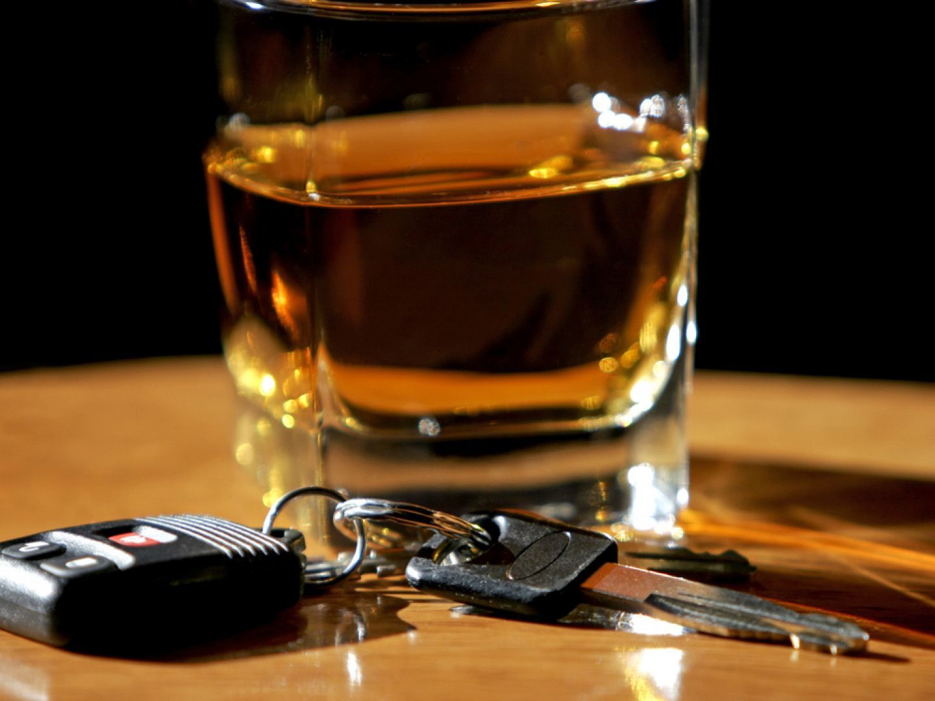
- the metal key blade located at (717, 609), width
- 7 mm
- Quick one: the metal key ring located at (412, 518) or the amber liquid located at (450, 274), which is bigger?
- The amber liquid
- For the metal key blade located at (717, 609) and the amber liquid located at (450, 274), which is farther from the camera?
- The amber liquid
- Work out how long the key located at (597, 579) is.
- 68 mm
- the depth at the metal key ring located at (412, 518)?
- 300 mm
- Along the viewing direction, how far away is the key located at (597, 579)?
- 288 mm
